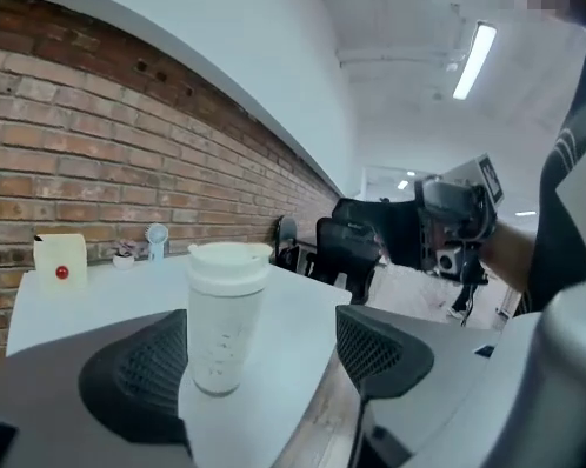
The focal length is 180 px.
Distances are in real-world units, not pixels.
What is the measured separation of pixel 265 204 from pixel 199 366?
3.115ft

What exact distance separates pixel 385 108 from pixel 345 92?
51.36 inches

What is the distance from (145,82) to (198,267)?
603mm

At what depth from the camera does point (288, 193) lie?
1304mm

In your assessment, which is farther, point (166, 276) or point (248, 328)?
point (166, 276)

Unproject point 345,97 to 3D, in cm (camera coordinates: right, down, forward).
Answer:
(69.8, -165.5, 183.4)

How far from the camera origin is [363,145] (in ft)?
9.711

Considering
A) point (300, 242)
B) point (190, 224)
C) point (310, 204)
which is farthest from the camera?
point (310, 204)

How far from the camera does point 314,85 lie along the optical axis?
1018mm

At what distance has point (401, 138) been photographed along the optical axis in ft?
8.732

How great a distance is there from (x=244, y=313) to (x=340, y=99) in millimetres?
2241

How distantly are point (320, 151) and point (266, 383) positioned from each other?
1.443 m

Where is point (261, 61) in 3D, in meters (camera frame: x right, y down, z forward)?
(-0.098, -0.703, 0.534)

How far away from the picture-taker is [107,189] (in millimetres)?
310

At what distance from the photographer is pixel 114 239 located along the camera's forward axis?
1.161 feet

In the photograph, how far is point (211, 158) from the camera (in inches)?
24.07

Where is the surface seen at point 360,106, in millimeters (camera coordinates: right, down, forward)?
(1234, -2154, 2607)

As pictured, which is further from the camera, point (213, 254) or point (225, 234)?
point (225, 234)

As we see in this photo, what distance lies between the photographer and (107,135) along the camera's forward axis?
0.883 feet

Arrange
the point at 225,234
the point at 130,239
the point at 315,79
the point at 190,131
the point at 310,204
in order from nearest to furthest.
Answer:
1. the point at 130,239
2. the point at 190,131
3. the point at 225,234
4. the point at 315,79
5. the point at 310,204

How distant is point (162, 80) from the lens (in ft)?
1.133

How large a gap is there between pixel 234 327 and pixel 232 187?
2.359 ft

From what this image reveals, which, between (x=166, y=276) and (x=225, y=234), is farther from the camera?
(x=225, y=234)
